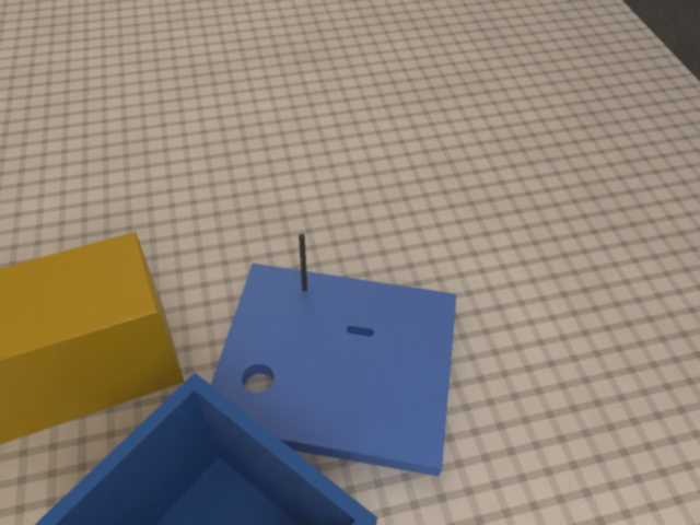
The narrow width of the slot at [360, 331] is 0.006 meters.
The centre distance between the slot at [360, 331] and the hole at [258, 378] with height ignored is 0.076 meters.
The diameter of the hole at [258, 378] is 0.021 meters.
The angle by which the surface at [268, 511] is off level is 0 degrees.
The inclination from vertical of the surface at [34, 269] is 90 degrees.
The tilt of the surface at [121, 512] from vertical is 0 degrees.
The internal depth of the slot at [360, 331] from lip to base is 0.007 meters.
